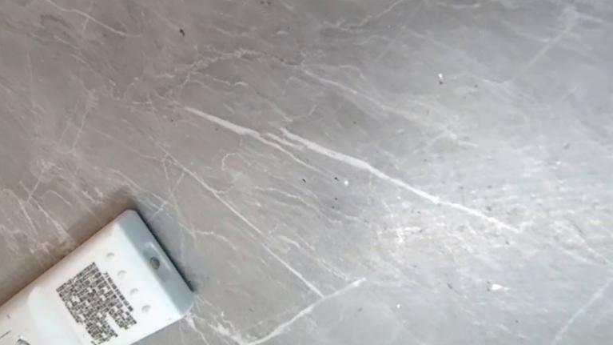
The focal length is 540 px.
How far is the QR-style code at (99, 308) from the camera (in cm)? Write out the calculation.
True span ≈ 3.0 cm
Opposite edges: (76, 275), (116, 332)
Span in the image = √((116 - 76)² + (332 - 275)²) = 70 px
Distance from the camera = focal length · true span / span in the image = 540 · 3.0 / 70 = 23.1 cm
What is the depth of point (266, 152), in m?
0.201
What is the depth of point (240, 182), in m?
0.211
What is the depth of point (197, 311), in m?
0.246
